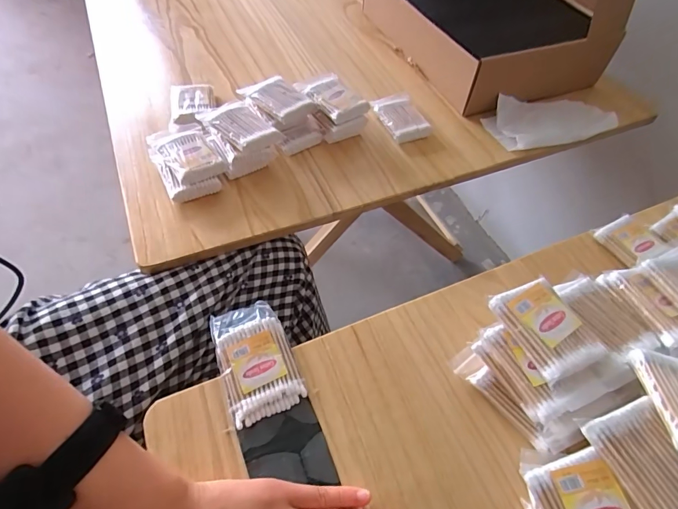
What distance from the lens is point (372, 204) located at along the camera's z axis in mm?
479

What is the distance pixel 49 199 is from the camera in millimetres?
1141

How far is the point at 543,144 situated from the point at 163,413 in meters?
0.54

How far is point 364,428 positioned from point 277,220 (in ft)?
0.78

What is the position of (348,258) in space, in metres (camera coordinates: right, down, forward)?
(0.026, 0.010, 1.092)

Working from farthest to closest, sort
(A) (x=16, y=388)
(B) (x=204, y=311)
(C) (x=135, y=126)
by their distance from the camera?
(C) (x=135, y=126) > (B) (x=204, y=311) > (A) (x=16, y=388)

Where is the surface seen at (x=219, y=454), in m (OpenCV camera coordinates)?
(-0.092, 0.153, 0.308)

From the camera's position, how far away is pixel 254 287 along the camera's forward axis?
444 mm

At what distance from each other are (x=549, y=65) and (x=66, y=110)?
148.5cm

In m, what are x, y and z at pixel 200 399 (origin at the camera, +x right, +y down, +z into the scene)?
(-0.114, 0.119, 0.330)

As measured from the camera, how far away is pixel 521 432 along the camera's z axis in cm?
31.7

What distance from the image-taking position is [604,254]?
1.432 ft

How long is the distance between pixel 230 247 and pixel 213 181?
87 mm

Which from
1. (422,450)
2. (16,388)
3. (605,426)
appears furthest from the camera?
(422,450)

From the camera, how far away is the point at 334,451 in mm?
313

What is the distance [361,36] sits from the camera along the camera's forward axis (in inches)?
28.26

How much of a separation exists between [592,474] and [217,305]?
13.25 inches

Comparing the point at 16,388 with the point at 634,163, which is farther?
the point at 634,163

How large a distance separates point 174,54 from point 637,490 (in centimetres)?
76.7

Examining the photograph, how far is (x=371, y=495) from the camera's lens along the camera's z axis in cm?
29.5

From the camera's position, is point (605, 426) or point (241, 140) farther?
point (241, 140)

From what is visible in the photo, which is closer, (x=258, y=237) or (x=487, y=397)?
(x=487, y=397)

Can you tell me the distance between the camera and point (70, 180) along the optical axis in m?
1.20
